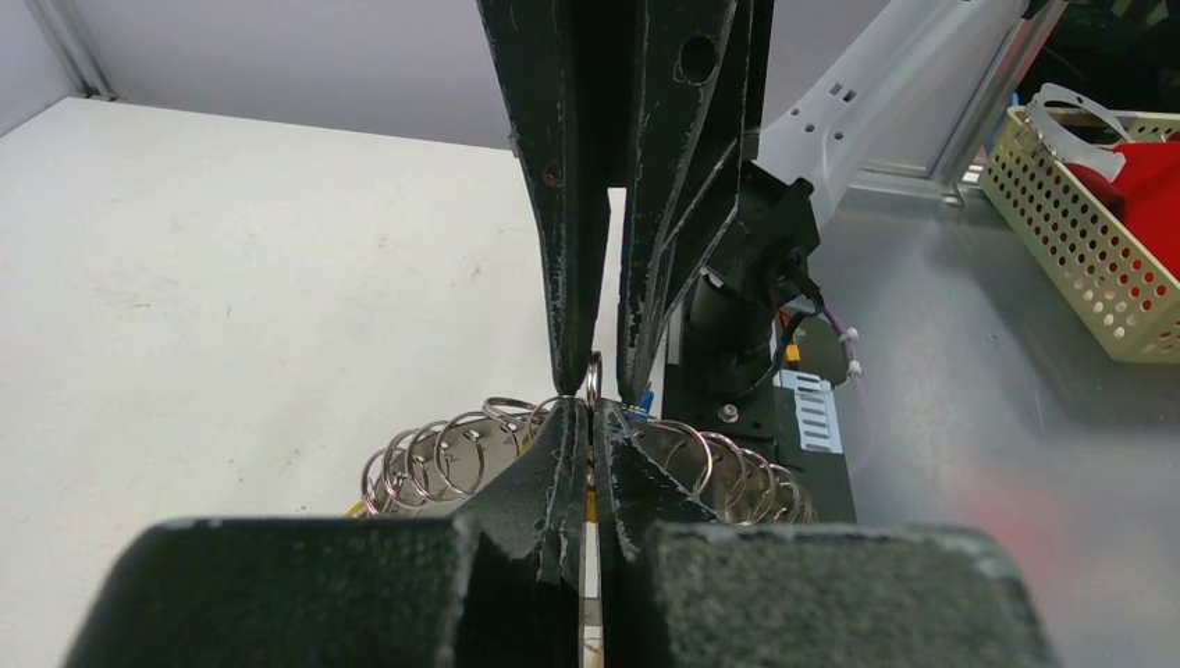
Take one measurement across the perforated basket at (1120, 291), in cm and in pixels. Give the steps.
Actual span ≈ 7.3 cm
Opposite edges: (1047, 273), (1116, 219)
Span in the image = √((1116 − 1047)² + (273 − 219)²) = 88 px
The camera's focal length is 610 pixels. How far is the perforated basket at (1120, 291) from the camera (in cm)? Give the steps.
Depth = focal length × actual span / span in the image = 610 × 7.3 / 88 = 50.6 cm
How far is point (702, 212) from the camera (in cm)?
17.8
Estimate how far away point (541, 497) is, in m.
0.085
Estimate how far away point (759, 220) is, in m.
0.364
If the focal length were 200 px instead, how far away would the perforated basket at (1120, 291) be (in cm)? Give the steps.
Depth = focal length × actual span / span in the image = 200 × 7.3 / 88 = 16.6 cm
